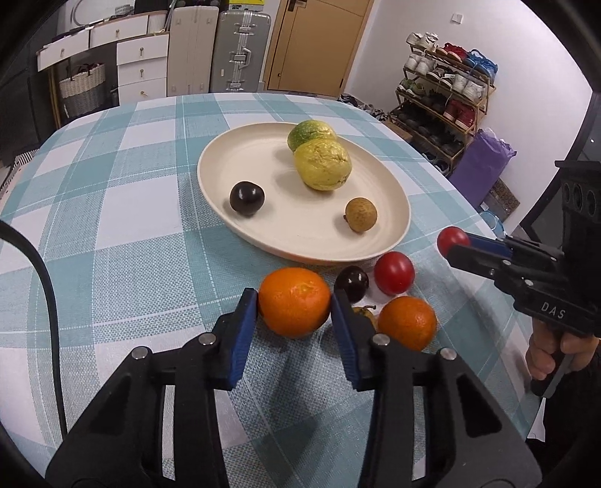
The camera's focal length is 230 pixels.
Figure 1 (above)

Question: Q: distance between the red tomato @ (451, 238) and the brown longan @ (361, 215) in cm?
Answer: 7.7

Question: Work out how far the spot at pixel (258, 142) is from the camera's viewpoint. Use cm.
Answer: 24.5

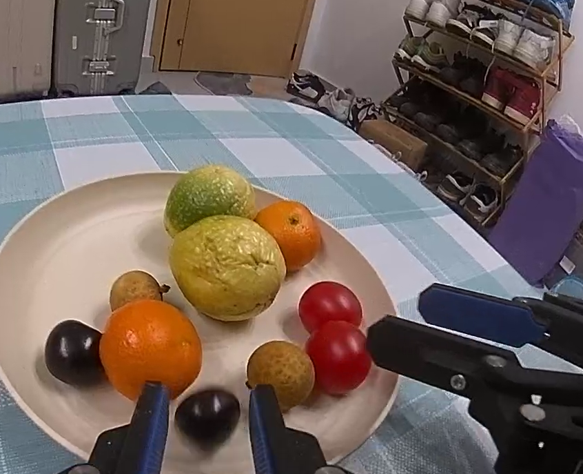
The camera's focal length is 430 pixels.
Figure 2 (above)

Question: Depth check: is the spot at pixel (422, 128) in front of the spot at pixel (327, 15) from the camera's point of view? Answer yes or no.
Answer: Yes

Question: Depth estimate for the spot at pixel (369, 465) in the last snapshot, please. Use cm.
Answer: 16.5

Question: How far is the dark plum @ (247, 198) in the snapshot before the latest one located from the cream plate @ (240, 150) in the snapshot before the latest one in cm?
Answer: 9.2

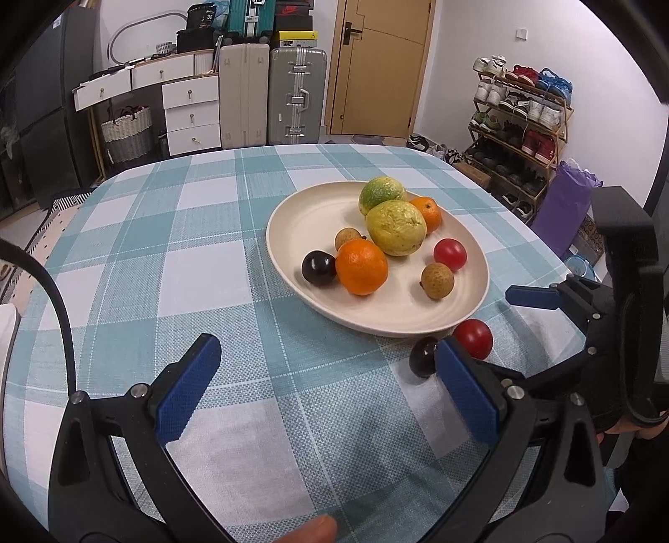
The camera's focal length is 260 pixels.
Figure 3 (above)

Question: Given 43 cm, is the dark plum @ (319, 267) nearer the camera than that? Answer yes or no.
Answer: Yes

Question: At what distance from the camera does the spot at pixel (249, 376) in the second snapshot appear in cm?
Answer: 16.5

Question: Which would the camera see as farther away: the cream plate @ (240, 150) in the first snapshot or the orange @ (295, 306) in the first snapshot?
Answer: cream plate

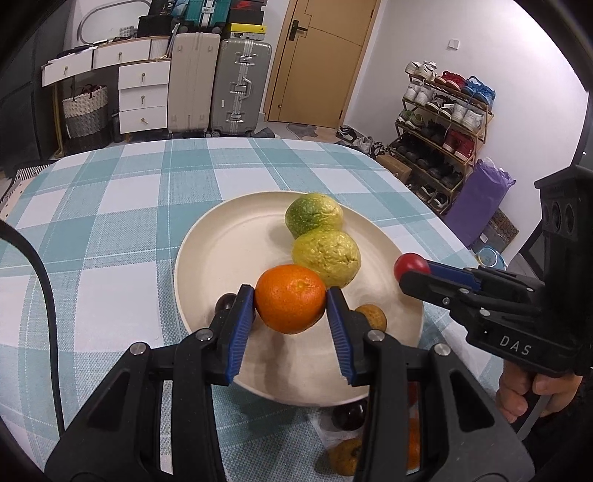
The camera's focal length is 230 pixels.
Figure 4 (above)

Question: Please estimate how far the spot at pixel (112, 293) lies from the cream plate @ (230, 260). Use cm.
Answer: 10.5

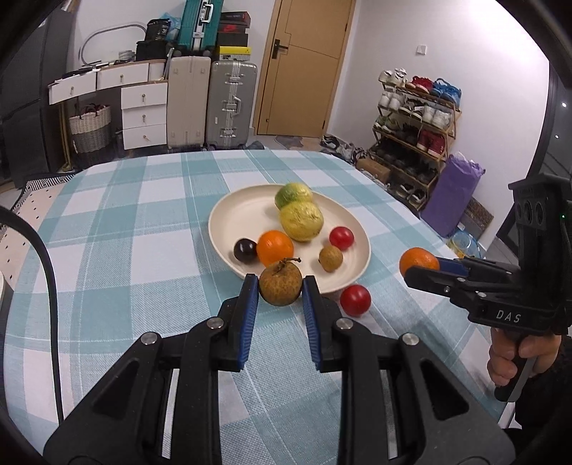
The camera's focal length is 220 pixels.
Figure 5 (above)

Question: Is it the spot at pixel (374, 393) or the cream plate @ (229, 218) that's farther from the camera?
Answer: cream plate @ (229, 218)

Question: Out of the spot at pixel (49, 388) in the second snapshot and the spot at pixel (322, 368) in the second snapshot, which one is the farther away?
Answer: spot at pixel (322, 368) in the second snapshot

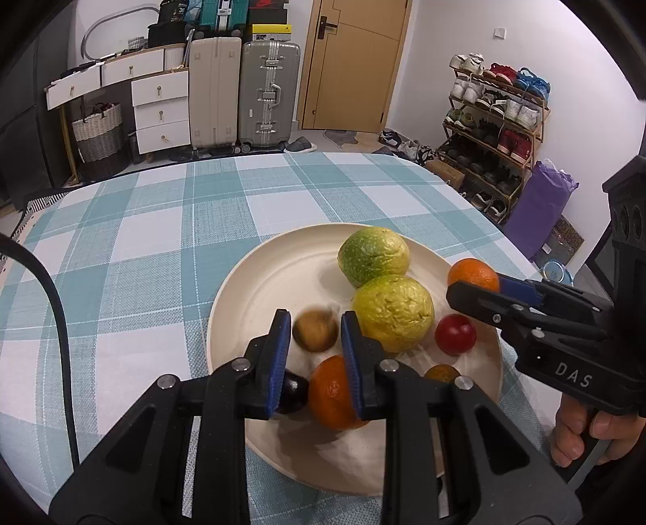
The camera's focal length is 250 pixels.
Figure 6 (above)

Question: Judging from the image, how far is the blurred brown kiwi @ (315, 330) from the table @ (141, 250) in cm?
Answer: 17.6

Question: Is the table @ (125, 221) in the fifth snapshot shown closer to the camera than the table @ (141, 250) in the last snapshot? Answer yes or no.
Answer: No

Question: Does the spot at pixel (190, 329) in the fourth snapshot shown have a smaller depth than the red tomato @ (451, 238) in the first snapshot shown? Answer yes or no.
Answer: Yes

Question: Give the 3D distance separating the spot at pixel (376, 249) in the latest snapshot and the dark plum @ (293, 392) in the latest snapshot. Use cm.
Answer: 10.2

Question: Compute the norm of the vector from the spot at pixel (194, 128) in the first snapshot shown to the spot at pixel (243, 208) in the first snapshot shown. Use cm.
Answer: 18.5

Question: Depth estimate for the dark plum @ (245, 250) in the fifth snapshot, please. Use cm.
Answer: 22.1

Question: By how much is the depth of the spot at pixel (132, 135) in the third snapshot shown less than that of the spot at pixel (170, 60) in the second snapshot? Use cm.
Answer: 100.1

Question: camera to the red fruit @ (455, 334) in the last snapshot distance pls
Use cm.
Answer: 14.2

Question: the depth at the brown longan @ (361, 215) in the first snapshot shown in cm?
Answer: 17.8

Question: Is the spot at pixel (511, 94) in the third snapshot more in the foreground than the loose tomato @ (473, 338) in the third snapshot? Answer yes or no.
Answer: No

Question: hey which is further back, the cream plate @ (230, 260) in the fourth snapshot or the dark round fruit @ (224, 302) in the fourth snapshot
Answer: cream plate

